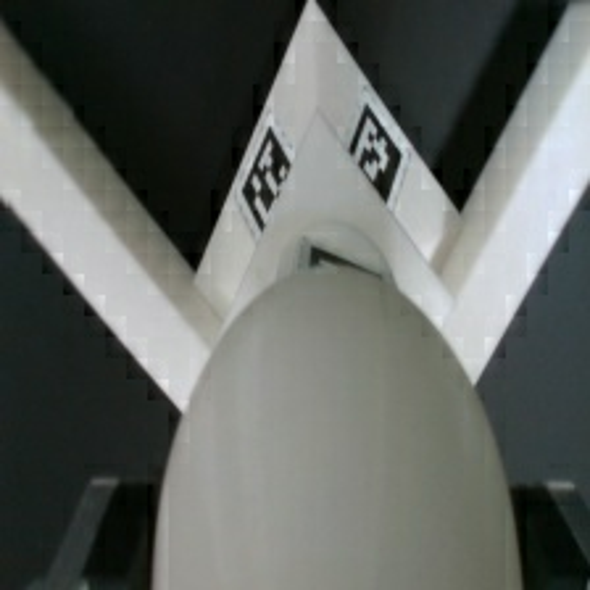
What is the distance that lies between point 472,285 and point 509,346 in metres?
0.051

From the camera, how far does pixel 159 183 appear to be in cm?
18.9

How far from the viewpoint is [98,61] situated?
7.12 inches

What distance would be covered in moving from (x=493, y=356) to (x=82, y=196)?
185mm

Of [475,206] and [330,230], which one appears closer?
[330,230]

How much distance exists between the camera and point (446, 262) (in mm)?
180

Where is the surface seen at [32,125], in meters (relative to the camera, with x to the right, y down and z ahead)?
(-0.102, -0.035, 0.159)

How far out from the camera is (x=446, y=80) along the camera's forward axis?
179 mm

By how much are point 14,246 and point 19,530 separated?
0.295 ft

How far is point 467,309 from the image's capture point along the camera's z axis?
16.4 centimetres

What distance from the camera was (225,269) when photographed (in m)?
0.182

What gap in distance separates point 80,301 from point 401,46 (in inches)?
6.39

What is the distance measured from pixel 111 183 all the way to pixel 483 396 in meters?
0.181

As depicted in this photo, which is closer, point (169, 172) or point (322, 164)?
point (322, 164)

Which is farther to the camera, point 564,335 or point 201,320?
point 564,335

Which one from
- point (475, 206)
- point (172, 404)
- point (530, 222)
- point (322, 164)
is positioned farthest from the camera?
point (172, 404)

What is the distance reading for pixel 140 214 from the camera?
18.6 cm

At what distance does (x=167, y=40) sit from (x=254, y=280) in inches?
3.40

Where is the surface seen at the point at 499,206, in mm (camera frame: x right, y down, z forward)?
(77, -18, 161)

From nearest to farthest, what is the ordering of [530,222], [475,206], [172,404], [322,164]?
[322,164] → [530,222] → [475,206] → [172,404]

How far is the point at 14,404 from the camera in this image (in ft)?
0.690

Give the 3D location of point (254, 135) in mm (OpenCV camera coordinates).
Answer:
(-19, -37, 177)

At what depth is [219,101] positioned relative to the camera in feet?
0.599
